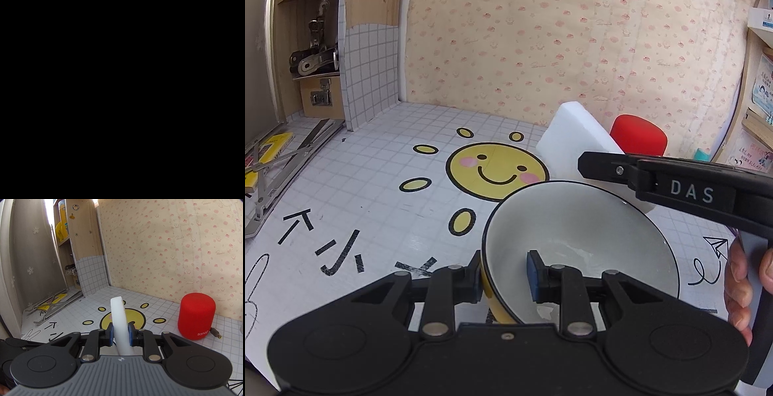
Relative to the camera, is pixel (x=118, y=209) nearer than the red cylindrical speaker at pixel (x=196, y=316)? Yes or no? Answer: no
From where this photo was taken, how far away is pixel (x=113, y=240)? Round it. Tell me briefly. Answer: Close to 15 inches.
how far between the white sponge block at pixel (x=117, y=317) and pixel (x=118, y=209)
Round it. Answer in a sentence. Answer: It's about 15 inches.
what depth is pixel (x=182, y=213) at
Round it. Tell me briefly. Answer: Around 7 inches.
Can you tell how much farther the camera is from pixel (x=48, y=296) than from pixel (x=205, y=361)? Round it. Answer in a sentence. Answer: It's 19 inches deeper.
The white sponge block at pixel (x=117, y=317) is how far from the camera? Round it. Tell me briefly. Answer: 5 inches.
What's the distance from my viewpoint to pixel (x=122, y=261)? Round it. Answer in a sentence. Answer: Pixel (x=122, y=261) sits about 16 inches away.
